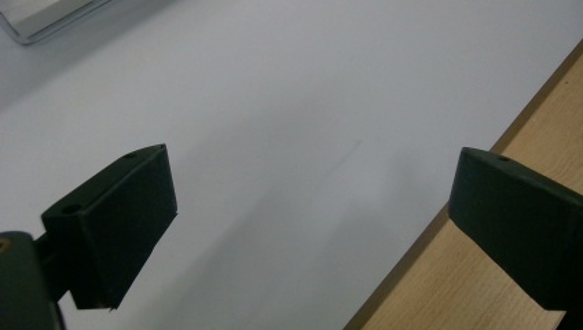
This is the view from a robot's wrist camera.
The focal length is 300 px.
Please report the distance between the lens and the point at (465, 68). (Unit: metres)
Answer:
0.155 m
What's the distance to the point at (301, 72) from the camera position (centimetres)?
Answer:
16.4 cm
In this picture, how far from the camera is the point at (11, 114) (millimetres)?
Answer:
168 mm
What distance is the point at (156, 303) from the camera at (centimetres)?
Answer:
11.4 cm
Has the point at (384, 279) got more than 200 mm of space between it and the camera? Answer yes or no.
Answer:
no
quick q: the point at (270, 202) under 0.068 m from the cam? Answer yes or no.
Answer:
no
